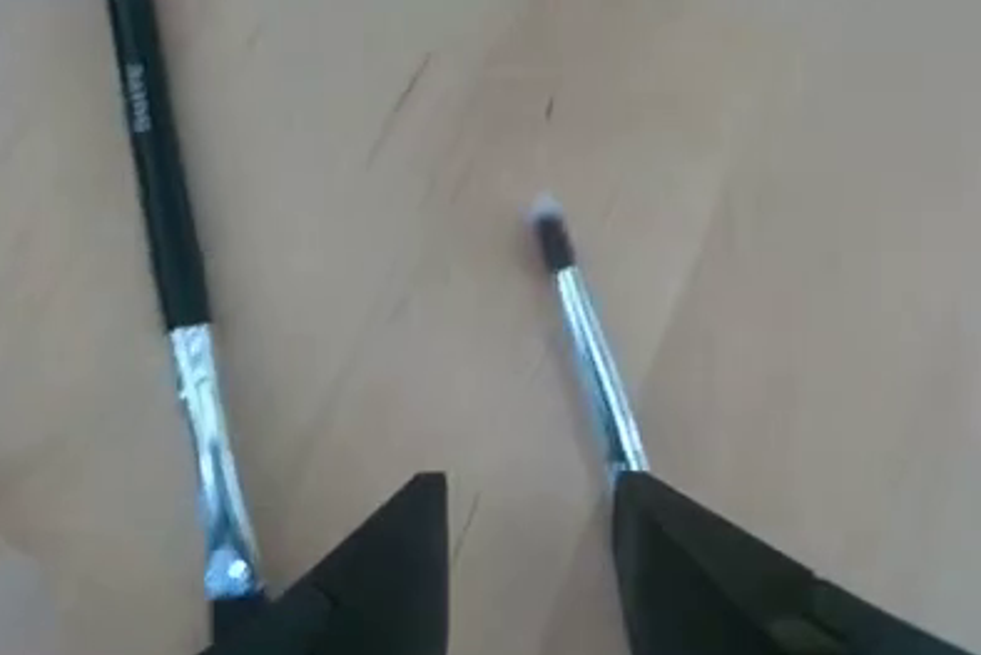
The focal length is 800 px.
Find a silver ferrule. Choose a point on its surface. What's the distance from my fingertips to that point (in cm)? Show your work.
Where the fingertips would meet: pixel (518, 509), depth ≈ 10.9 cm
Silver ferrule: pixel (230, 534), depth ≈ 12.7 cm
Ahead = object depth − fingertip depth = 12.7 − 10.9 = 1.8 cm
Right of the fingertips ≈ -4.4 cm
Down from the fingertips ≈ 0.7 cm
Total distance = √(ahead² + right² + down²) = √(1.8² + (-4.4)² + 0.7²) = 4.8 cm
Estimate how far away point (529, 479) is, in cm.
14.0
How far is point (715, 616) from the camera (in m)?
0.07
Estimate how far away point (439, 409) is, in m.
0.14
